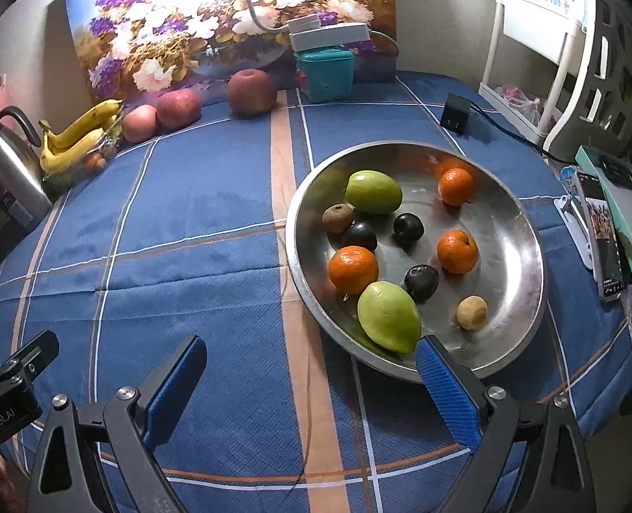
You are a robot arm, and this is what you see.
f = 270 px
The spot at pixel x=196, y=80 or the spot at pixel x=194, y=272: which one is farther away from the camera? the spot at pixel x=196, y=80
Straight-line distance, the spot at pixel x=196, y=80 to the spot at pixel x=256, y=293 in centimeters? 41.2 cm
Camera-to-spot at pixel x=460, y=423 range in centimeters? 6.2 cm
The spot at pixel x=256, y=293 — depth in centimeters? 20.8 cm
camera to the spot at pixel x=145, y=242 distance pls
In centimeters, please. 24.3 cm
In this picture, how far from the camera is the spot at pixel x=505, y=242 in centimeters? 21.5 cm
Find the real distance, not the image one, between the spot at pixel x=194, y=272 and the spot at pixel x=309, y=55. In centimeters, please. 33.2 cm
